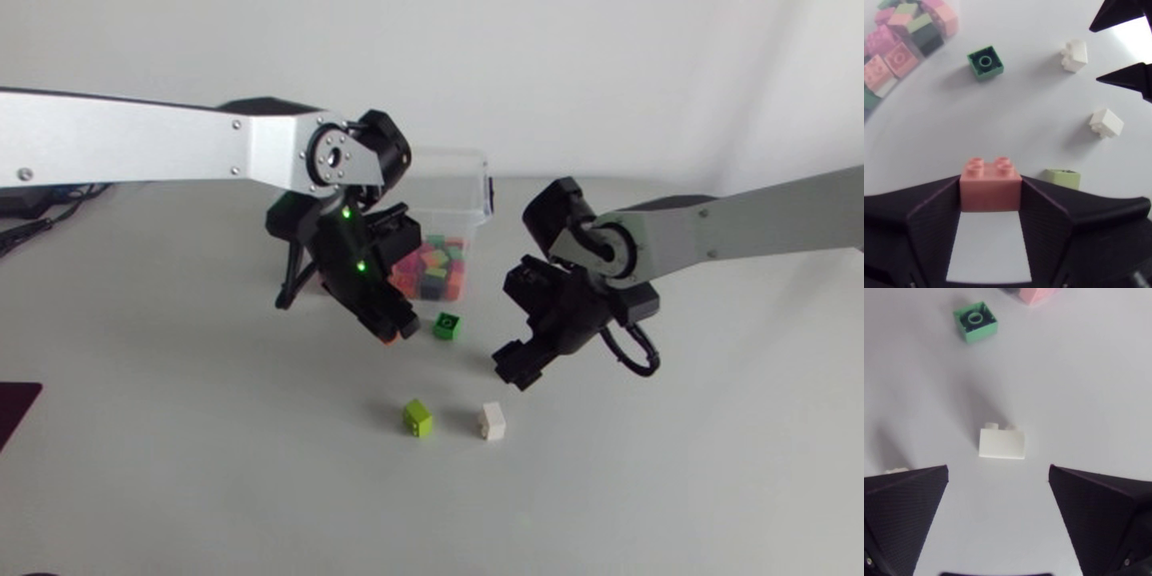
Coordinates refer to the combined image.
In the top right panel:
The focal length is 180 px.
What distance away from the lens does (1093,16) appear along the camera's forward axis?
221 mm

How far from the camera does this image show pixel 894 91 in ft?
0.633

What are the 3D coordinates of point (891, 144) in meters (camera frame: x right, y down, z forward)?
(-0.144, 0.003, 0.193)

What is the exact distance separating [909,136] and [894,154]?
31mm

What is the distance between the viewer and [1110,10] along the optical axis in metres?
0.137

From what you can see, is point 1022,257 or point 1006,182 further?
point 1022,257

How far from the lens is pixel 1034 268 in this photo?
0.221 ft

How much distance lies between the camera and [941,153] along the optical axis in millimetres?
200

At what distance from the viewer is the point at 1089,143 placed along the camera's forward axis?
0.217 m

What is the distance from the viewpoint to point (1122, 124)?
19.0 cm

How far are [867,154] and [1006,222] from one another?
0.202 m

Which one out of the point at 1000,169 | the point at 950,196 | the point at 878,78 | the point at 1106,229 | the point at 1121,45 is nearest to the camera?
the point at 1106,229

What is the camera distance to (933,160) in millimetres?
199

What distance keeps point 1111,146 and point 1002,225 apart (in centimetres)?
17.6

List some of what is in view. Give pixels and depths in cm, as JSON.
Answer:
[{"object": "salmon brick", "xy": [990, 183], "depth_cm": 9.0}, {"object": "white brick", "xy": [1074, 56], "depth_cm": 18.4}]

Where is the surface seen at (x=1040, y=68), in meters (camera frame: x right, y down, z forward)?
(0.042, -0.094, 0.211)

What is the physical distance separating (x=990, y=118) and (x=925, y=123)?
79 millimetres

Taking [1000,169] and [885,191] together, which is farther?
[885,191]
